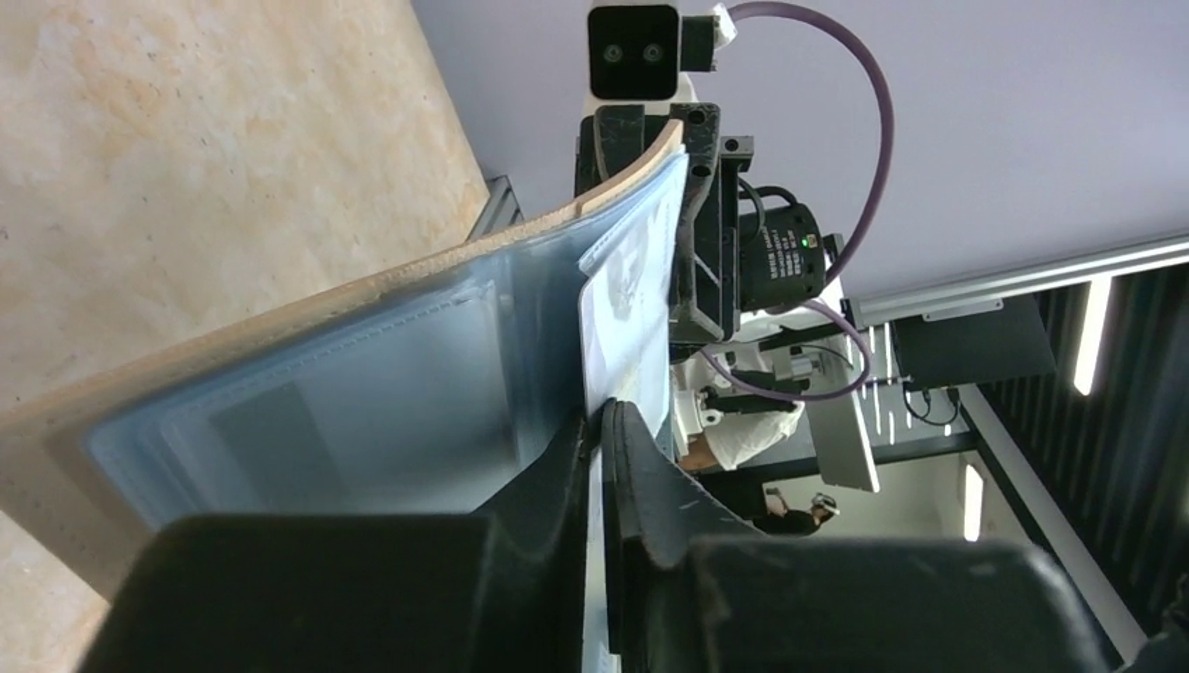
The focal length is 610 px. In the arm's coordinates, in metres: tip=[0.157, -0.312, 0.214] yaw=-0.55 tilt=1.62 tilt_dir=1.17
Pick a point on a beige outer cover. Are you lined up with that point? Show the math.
Beige outer cover: pixel (59, 498)
Where the gripper would land if it went straight down: (13, 552)
Error right in the picture ≈ -0.060 m (measured in the arm's xy plane; from this camera angle, the point appears right of the landing spot)
Error up in the picture ≈ -0.049 m (measured in the arm's xy plane; from this camera angle, the point appears above the landing spot)
Picture right, in the arm's axes = (cos(yaw), sin(yaw)) = (cos(-0.55), sin(-0.55)) = (0.853, -0.523)
Picture up, in the arm's axes = (-sin(yaw), cos(yaw)) = (0.523, 0.853)
Move = error right × picture right + error up × picture up = -0.060 × (0.853, -0.523) + (-0.049) × (0.523, 0.853) = (-0.077, -0.010) m
Target = tip + move = (0.157, -0.312) + (-0.077, -0.010) = (0.080, -0.322) m
Distance to move = √((-0.077)² + (-0.010)²) = 0.078 m
Lined up (within 0.02 m)? 0.078 ≥ 0.02, so no
